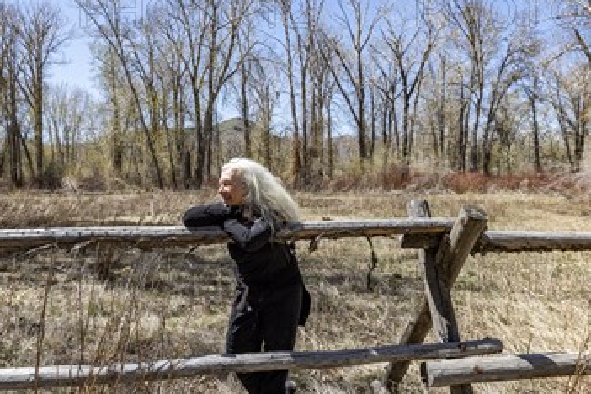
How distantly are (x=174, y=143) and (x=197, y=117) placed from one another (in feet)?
12.6

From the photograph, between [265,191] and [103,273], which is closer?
[265,191]

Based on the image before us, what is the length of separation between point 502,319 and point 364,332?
4.66 feet

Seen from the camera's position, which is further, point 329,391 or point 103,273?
point 103,273

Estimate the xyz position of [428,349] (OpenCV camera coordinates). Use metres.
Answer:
(0.77, 0.90, 2.84)

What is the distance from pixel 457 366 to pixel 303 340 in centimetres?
206

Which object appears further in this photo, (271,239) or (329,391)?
(329,391)

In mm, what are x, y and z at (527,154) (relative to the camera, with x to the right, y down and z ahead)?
(25343, -4787, 54221)

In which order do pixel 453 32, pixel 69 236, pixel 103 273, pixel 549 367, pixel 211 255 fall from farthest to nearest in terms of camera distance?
pixel 453 32 > pixel 211 255 > pixel 103 273 > pixel 549 367 > pixel 69 236

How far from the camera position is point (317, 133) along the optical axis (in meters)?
36.0

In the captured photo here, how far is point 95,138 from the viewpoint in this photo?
44.0m

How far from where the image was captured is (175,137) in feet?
112

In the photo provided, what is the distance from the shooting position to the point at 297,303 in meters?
2.90

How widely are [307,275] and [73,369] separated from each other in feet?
16.0

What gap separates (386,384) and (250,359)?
1.54 m

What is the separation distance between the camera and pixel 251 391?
3.02 meters

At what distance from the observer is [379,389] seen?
353 centimetres

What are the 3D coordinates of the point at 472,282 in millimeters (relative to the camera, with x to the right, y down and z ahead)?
(2406, 1174, 6717)

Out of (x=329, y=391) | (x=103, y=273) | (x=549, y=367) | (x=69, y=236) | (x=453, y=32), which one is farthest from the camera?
(x=453, y=32)

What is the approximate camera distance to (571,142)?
49764 mm

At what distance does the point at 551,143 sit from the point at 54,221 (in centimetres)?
5367

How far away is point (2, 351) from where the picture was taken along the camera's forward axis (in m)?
3.99

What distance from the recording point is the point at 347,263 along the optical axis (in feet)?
25.6
